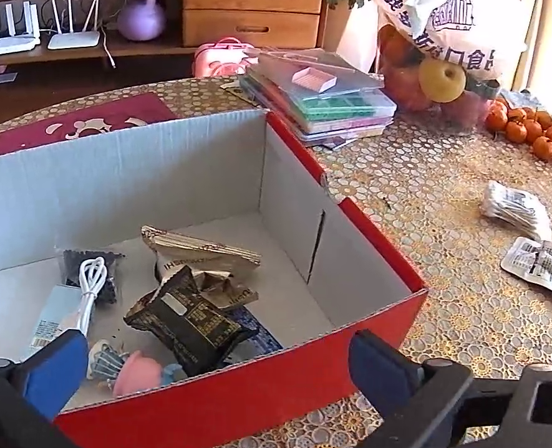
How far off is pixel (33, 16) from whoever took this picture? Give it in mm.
Around 1512 mm.

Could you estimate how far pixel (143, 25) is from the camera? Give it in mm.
Maybe 1570 mm.

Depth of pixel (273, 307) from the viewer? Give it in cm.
Close to 36.4 cm.

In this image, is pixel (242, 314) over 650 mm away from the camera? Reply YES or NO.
NO.

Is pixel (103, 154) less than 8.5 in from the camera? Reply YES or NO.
NO.

